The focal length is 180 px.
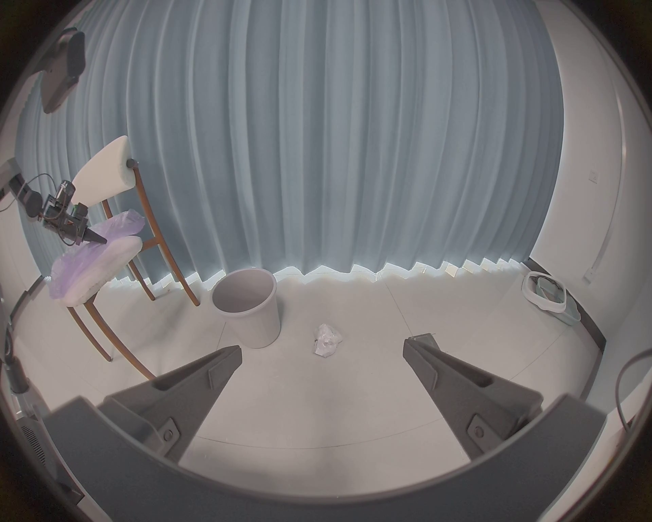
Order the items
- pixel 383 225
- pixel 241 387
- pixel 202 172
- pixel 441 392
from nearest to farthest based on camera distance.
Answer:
1. pixel 441 392
2. pixel 241 387
3. pixel 202 172
4. pixel 383 225

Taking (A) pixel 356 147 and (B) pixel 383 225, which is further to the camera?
(B) pixel 383 225

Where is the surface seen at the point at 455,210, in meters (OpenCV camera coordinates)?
(0.680, -0.266, 0.750)

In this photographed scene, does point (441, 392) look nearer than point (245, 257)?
Yes

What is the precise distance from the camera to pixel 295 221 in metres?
0.793

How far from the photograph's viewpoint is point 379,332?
2.153 feet

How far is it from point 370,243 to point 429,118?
0.635 meters

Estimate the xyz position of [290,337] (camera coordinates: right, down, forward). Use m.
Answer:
(-0.131, 0.291, 0.642)

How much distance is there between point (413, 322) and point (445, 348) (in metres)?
0.171

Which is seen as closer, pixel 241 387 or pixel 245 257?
pixel 241 387

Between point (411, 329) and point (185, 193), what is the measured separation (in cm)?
115.1

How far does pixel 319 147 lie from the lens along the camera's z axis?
0.629m

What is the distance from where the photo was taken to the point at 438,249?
88.7cm

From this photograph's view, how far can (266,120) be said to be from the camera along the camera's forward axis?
0.549 metres

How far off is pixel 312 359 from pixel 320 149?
803 mm

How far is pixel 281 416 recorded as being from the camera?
1.337 feet

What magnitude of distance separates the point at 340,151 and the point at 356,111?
0.548 feet

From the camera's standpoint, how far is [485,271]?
0.949m

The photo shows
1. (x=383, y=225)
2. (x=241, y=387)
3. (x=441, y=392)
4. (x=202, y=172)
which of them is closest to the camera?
(x=441, y=392)

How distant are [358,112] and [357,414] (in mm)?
997

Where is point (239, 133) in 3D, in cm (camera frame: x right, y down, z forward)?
(-31.4, -48.1, 52.2)

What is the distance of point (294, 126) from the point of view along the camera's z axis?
1.835 feet

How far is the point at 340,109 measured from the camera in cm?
53.3
